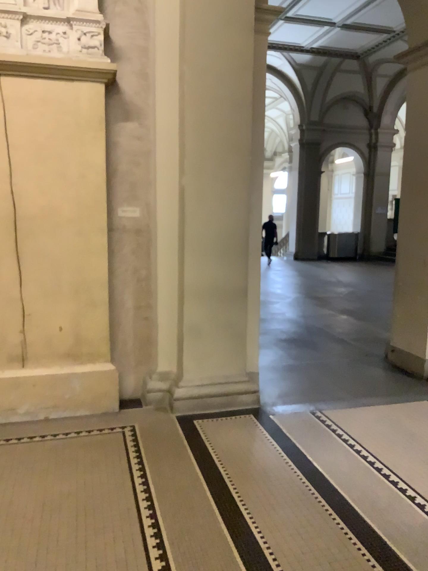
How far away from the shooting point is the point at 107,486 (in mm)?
2785

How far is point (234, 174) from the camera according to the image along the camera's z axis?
12.7ft

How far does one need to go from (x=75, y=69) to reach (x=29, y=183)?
35.0 inches

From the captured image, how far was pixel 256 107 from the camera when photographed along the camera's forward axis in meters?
3.91

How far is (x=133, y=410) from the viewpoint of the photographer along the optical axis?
3.87m

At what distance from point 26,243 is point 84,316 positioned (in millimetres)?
695

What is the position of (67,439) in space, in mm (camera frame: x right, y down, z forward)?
(-1027, 1124, 3385)

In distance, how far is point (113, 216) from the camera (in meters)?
3.94

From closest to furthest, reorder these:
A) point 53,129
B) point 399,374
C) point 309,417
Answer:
point 53,129, point 309,417, point 399,374

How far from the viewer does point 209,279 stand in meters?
3.83

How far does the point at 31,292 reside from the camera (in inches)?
142

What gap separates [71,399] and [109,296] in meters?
0.87

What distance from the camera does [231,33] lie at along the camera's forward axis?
144 inches

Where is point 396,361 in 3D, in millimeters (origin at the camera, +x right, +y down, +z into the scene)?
(1810, 809, 4750)

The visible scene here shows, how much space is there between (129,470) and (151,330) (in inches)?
52.9

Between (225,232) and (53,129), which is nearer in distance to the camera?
(53,129)

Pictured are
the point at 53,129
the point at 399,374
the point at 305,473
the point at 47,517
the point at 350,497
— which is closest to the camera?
the point at 47,517

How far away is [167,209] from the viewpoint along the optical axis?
3838mm

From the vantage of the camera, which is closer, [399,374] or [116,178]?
[116,178]

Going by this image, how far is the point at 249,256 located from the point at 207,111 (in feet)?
4.01

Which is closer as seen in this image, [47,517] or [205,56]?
[47,517]

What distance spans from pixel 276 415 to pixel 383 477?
3.53ft

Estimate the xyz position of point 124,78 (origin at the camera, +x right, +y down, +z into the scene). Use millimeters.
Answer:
(-686, -1561, 3742)
